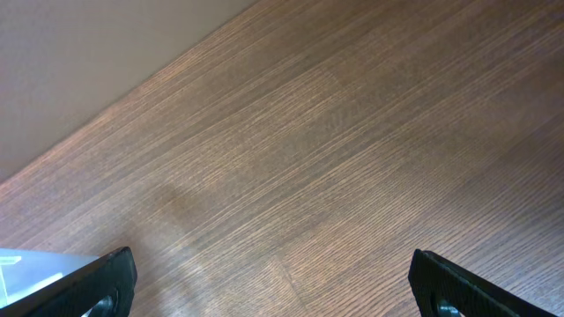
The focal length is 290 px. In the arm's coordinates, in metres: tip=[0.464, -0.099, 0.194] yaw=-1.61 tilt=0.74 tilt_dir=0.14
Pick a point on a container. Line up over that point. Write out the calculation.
Container: at (18, 265)
Where the gripper would land: (312, 251)
Offset right in the picture ≈ -0.344 m
Offset up in the picture ≈ -0.021 m
Picture right, in the arm's axes = (cos(yaw), sin(yaw)) = (cos(-1.61), sin(-1.61)) = (-0.039, -0.999)
Picture up, in the arm's axes = (-sin(yaw), cos(yaw)) = (0.999, -0.039)
Move = offset right * picture right + offset up * picture up = -0.344 * (-0.039, -0.999) + (-0.021) * (0.999, -0.039) = (-0.008, 0.344) m
Goal = tip + move = (0.464, -0.099) + (-0.008, 0.344) = (0.456, 0.245) m
Length of the move = sqrt((-0.008)^2 + 0.344^2) = 0.344 m
Already lined up (within 0.02 m)? 0.344 >= 0.02, so no
